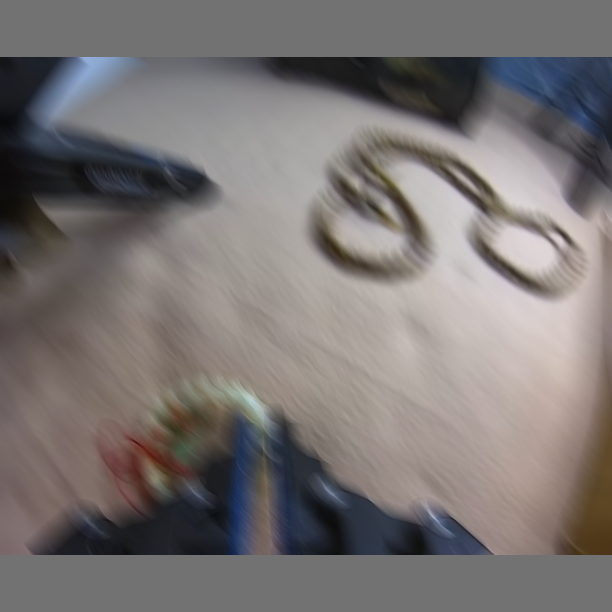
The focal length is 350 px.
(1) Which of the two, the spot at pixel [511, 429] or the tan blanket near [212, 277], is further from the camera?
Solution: The tan blanket near [212, 277].
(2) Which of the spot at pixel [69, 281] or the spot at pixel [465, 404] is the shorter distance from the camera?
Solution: The spot at pixel [465, 404].
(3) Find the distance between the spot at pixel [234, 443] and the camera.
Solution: Approx. 9.8 centimetres.
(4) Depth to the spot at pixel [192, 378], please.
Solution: Approx. 14.6 centimetres.
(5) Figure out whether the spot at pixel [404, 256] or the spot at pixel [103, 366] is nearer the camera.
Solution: The spot at pixel [103, 366].
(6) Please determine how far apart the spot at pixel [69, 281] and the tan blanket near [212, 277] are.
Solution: Approx. 9.7 centimetres.
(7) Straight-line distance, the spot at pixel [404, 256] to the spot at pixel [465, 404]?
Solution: Approx. 8.1 centimetres.
